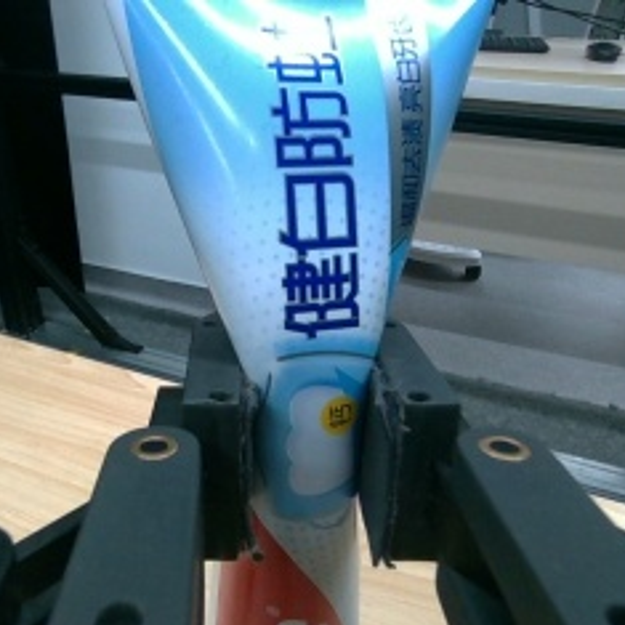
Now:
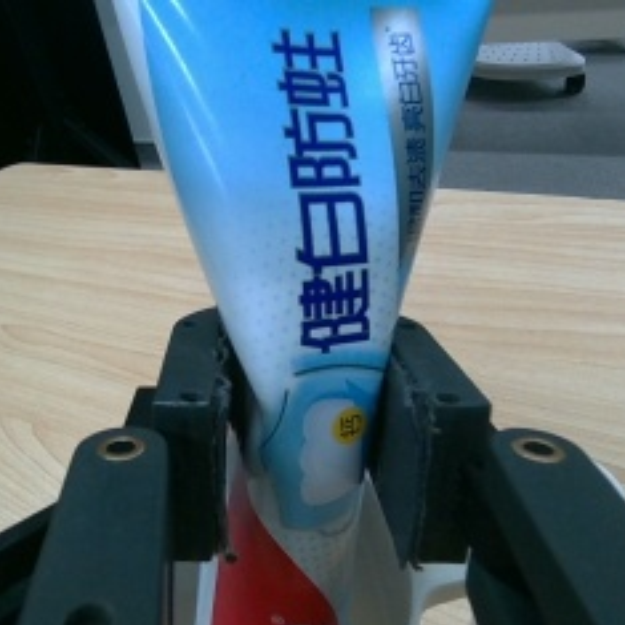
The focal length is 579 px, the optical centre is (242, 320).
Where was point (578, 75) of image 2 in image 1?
[475, 266]
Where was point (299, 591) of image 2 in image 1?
moved
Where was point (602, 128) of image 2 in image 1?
[492, 316]
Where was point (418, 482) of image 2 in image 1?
on the gripper
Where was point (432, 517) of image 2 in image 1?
on the gripper
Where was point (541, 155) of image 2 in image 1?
[440, 332]
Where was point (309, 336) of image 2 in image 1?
moved
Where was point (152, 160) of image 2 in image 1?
[95, 282]
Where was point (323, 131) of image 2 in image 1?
moved
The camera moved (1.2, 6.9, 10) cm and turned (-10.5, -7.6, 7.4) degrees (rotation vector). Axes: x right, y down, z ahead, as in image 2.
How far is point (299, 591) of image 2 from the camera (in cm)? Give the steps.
Match in image 1: it moved, so can't triangulate
Depth by eye ≈ 9.1 cm
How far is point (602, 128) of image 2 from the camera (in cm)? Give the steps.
Match in image 1: (492, 316)
Lens distortion: small
With the camera's turn undone = (492, 316) rotated by (10.5, 7.6, -7.4) degrees = (587, 164)
Shift in y = 164 − 128 = 36 px
Pixels from centre = 164 − 320 = -156 px
Depth = (focal length × move down − pixels from centre × move ahead) / shift = (579 × 6.9 − (-156) × 10) / 36 = (3995.1 − (-1560)) / 36 = 5555.1 / 36 = 154.3 cm
